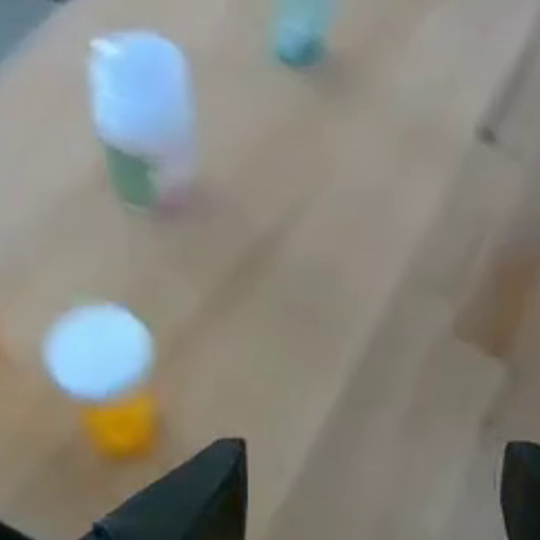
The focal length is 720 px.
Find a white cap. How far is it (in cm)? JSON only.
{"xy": [100, 355], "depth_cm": 18.5}
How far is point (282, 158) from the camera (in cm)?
30.1
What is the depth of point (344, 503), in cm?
38.9
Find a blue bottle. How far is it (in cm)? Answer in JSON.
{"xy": [306, 1], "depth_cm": 30.2}
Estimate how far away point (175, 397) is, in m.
0.25
